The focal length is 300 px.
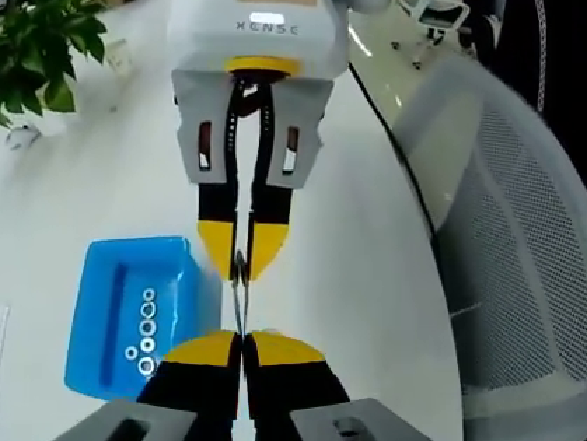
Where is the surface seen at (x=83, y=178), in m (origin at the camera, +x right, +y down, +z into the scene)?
(-0.339, -0.065, 0.390)

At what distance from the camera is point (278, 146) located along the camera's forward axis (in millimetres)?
152

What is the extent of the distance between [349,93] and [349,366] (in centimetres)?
40.3

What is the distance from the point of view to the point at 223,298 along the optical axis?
28.9 centimetres

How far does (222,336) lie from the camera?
4.14 inches

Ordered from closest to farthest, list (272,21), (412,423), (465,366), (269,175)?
(272,21) < (269,175) < (412,423) < (465,366)

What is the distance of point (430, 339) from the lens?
0.846ft

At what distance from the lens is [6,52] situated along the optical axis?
0.249 meters

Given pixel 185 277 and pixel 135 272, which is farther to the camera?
pixel 135 272

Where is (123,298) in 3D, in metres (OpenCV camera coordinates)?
(-0.185, 0.092, 0.284)

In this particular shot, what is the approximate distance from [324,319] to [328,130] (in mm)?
261

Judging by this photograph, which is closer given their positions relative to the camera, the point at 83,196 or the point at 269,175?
the point at 269,175

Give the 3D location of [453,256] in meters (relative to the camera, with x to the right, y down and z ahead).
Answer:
(0.202, 0.048, 0.332)

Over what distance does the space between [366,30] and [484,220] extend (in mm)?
2405

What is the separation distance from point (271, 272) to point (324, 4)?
0.262m

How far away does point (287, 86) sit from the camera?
0.454ft

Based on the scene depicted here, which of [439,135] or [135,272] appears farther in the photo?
[439,135]

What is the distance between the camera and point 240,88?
145 millimetres

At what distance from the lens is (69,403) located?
0.697 feet

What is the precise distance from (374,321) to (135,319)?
0.809ft

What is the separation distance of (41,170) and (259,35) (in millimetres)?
580

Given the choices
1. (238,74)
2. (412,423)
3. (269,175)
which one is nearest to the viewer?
(238,74)

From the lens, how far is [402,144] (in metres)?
0.390
